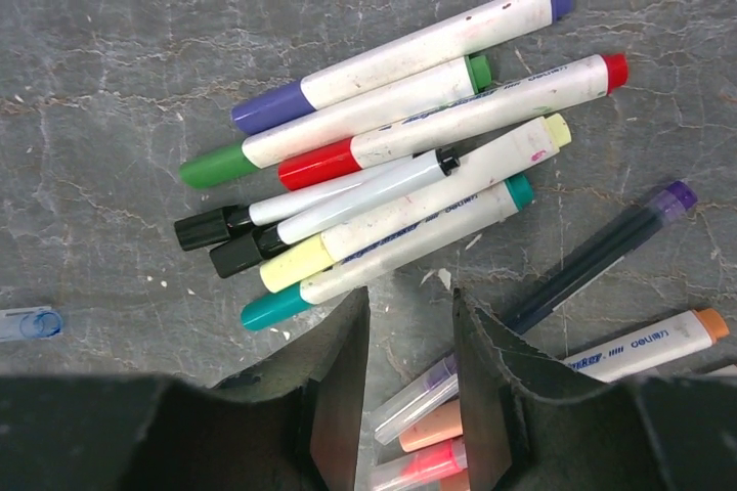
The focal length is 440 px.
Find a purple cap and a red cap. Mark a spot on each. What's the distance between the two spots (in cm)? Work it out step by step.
Purple cap: at (280, 104), depth ≈ 15.8 cm
Red cap: at (329, 163), depth ≈ 15.6 cm
Gap in the image plane ≈ 2.8 cm
Depth gap = 15.8 − 15.6 = 0.2 cm
Total distance = √(gap in the image plane² + depth gap²) = √(2.8² + 0.2²) = 2.8 cm
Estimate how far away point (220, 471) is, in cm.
4.3
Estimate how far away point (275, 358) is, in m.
0.09
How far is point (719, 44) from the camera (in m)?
0.14
